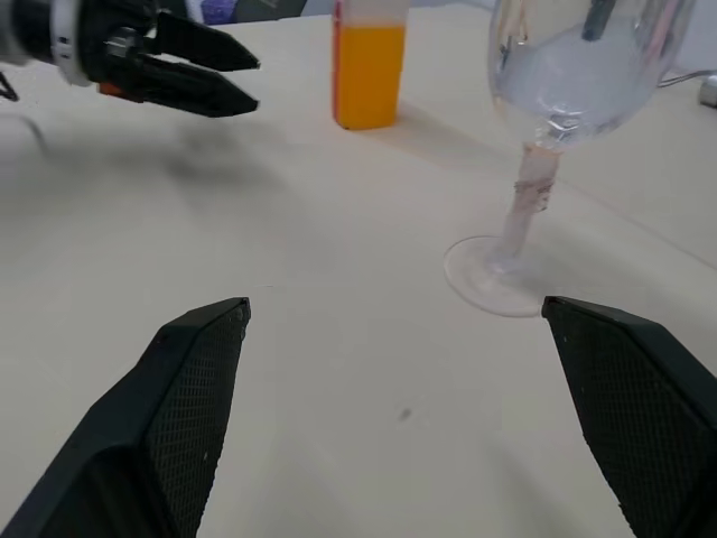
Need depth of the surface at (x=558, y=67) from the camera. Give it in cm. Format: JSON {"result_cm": 16.5}
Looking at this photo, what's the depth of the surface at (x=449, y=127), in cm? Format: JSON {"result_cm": 40.8}
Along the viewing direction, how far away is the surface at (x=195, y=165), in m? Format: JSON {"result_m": 0.326}
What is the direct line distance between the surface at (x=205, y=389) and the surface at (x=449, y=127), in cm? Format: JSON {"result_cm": 38.4}
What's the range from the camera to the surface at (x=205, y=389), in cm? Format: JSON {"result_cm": 7.4}
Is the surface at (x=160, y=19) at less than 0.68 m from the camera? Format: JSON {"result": true}
